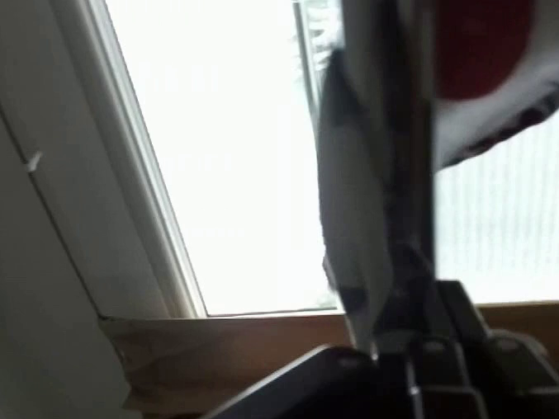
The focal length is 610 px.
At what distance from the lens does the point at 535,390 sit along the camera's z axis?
0.102 meters

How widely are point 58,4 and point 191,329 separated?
0.696 m

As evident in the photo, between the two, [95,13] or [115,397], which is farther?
[115,397]

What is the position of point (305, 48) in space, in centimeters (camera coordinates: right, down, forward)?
(4.6, -28.1, 107.7)

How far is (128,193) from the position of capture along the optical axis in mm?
1171

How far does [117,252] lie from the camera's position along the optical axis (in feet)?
4.123

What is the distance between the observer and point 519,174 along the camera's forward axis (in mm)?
1126

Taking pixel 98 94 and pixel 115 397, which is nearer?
pixel 98 94

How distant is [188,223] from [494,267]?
25.97 inches

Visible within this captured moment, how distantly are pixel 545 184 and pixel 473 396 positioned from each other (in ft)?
3.746

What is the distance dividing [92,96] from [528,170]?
2.618ft

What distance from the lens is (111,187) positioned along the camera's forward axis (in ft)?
3.854

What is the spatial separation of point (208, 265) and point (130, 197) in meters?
0.279

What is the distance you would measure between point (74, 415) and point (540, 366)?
5.240 ft

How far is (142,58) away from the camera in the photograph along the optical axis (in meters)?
1.137

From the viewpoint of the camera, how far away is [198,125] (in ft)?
3.930

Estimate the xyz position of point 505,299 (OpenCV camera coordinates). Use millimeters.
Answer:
(500, 200, 1298)

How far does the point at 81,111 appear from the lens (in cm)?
109.4

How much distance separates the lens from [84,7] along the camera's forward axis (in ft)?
3.309

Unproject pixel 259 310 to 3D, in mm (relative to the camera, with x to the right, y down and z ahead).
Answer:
(-46, 240, 1428)
